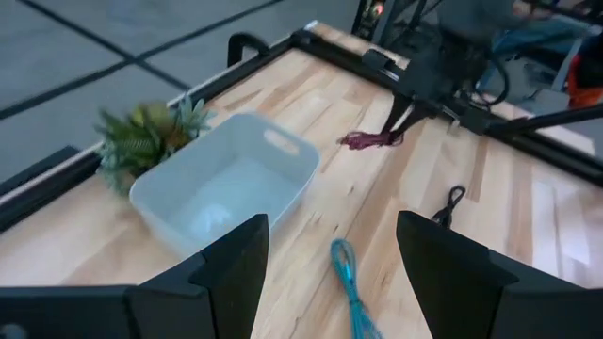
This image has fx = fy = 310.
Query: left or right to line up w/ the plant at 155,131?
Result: left
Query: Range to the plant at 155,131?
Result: approximately 34.1 cm
